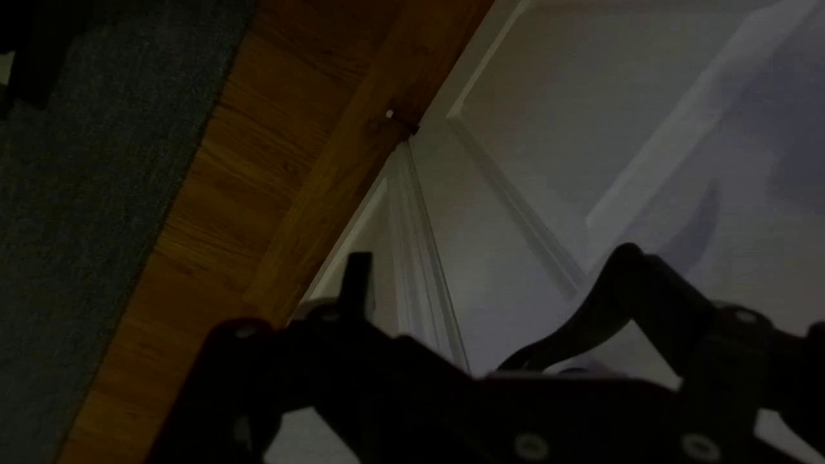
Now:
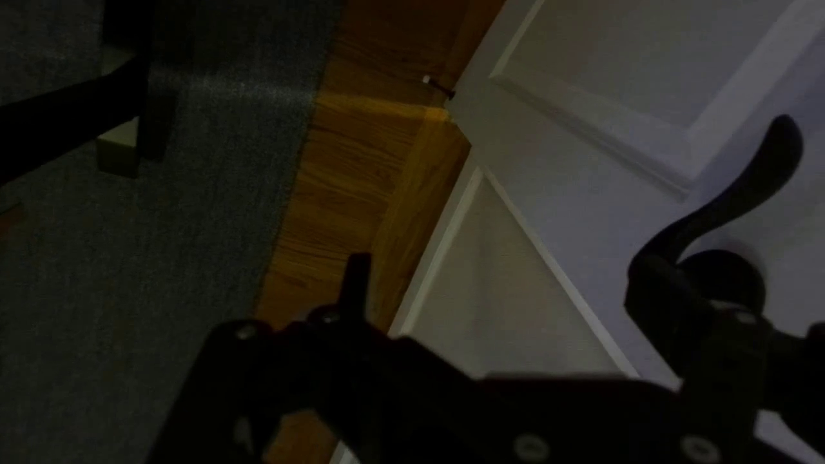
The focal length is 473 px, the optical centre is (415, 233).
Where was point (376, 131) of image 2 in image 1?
[288, 122]
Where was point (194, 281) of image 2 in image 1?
[65, 248]
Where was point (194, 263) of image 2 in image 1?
[67, 228]
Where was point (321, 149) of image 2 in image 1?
[226, 130]
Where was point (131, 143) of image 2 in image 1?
[4, 81]
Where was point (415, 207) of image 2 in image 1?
[321, 210]
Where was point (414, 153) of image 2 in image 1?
[327, 152]
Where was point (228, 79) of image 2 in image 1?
[131, 34]
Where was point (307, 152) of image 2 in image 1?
[211, 130]
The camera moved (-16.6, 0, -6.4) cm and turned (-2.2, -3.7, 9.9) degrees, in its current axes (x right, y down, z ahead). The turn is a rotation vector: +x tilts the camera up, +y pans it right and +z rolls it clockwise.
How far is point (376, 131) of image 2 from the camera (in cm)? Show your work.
Same point in image 1: (288, 122)
Lens distortion: small
Corrected for the turn = (288, 122) rotated by (2.2, 3.7, -9.9) degrees = (301, 126)
Disparity in x = 301 - 376 = -75 px
Pixels from centre = 301 - 415 = -114 px
Depth = (focal length * move right - pixels from centre * move ahead) / disparity = (473 * (-16.6) - (-114) * (-6.4)) / (-75) = (-7851.8 - 729.6) / (-75) = -8581.4 / (-75) = 114.4 cm
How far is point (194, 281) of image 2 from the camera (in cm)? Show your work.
Same point in image 1: (65, 248)
Lens distortion: small
Corrected for the turn = (65, 248) rotated by (2.2, 3.7, -9.9) degrees = (117, 284)
Disparity in x = 117 - 194 = -77 px
Pixels from centre = 117 - 415 = -298 px
Depth = (focal length * move right - pixels from centre * move ahead) / disparity = (473 * (-16.6) - (-298) * (-6.4)) / (-77) = (-7851.8 - 1907.2) / (-77) = -9759 / (-77) = 126.7 cm
